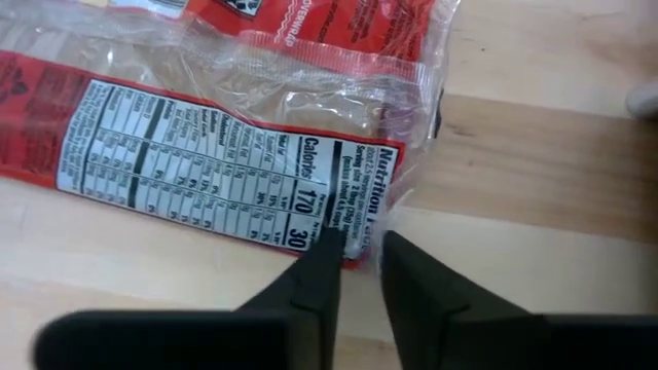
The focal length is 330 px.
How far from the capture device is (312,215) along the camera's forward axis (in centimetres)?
10.4

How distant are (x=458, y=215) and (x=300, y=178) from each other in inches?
2.06

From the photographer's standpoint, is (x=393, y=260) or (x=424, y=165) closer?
(x=393, y=260)

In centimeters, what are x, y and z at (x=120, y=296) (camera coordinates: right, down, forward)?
(-6.6, 3.5, 10.5)

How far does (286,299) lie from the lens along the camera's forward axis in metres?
0.062

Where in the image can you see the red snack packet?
(247, 134)

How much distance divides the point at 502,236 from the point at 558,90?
0.186 ft

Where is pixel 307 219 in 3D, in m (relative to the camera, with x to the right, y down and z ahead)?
(-0.007, 0.010, 0.104)

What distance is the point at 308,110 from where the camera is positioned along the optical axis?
109 mm

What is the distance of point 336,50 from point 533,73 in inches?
2.77

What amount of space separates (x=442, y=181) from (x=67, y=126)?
4.90 inches

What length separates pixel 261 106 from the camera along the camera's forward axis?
10.9 cm

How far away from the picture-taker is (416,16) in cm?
11.5

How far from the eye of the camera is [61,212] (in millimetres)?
110

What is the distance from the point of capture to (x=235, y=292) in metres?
0.104

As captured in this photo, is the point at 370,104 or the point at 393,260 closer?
the point at 393,260

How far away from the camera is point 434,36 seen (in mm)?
115
